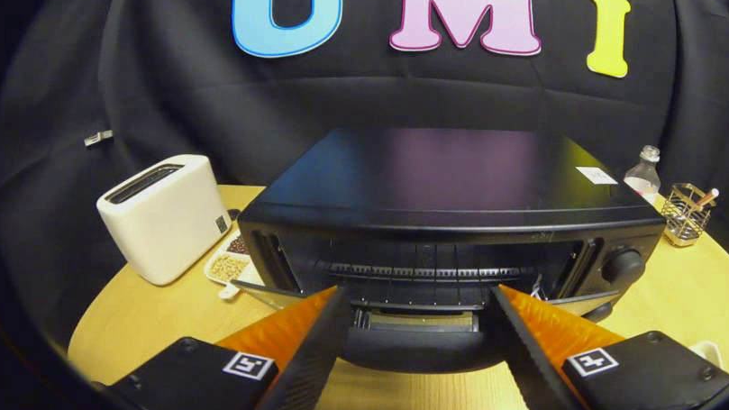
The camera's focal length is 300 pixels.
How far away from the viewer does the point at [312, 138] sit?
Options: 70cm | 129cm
70cm
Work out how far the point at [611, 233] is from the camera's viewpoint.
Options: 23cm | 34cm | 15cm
15cm
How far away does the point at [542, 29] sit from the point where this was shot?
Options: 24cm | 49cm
49cm
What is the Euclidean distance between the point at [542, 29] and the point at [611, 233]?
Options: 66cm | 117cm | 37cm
66cm
